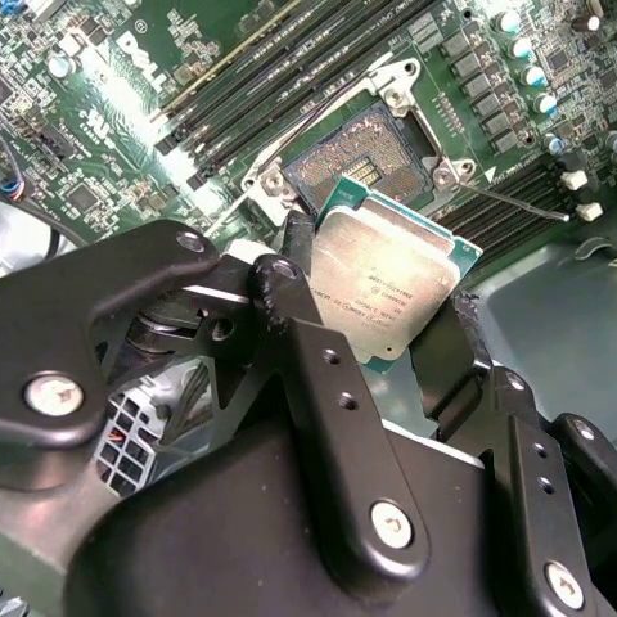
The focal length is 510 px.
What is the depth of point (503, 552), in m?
0.074
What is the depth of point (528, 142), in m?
0.249
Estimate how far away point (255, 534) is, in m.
0.062
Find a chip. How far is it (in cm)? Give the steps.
Position in the image: (382, 275)
Endpoints: (314, 245), (435, 313)
Span in the image = √((435 − 314)² + (313 − 245)²) = 139 px
Physical span ≈ 4.0 cm
Depth = focal length × physical span ÷ span in the image = 510 × 4.0 ÷ 139 = 14.7 cm
